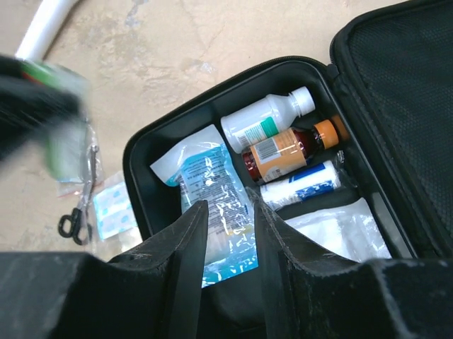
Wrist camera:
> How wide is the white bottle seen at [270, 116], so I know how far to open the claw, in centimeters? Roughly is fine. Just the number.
4
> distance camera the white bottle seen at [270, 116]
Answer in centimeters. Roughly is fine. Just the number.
29
